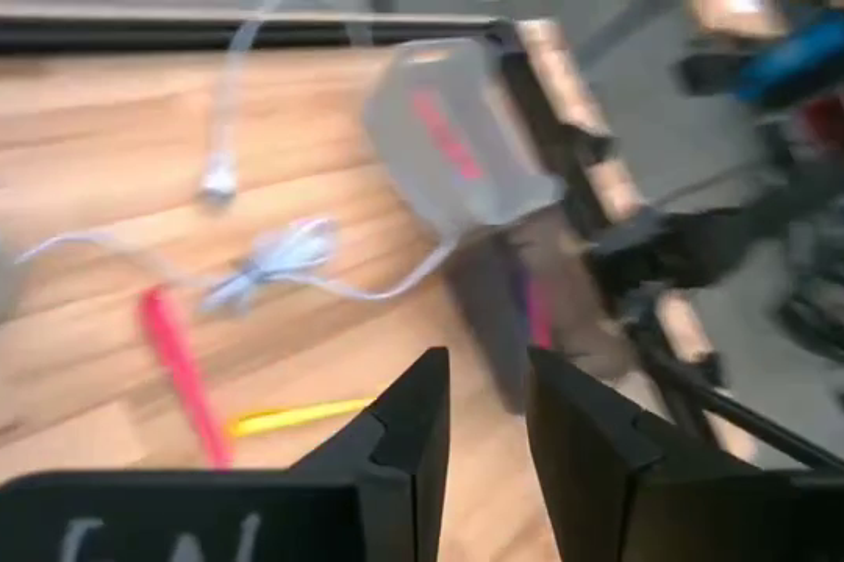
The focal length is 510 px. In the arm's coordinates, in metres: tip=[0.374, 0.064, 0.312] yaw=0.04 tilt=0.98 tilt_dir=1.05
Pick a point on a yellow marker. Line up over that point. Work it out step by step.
Yellow marker: pixel (271, 420)
Going straight down, the gripper lands at: (168, 470)
Offset right in the image ≈ 0.061 m
Offset up in the image ≈ 0.038 m
Image right, in the arm's axes = (cos(yaw), sin(yaw)) = (cos(0.04), sin(0.04)) = (0.999, 0.040)
Image up, in the arm's axes = (-sin(yaw), cos(yaw)) = (-0.040, 0.999)
Move = offset right * image right + offset up * image up = 0.061 * (0.999, 0.040) + 0.038 * (-0.040, 0.999) = (0.059, 0.040) m
New position = tip + move = (0.374, 0.064) + (0.059, 0.040) = (0.433, 0.104) m
Distance to move = sqrt(0.059^2 + 0.040^2) = 0.071 m
Lined up already (within 0.02 m)? 0.071 >= 0.02, so no
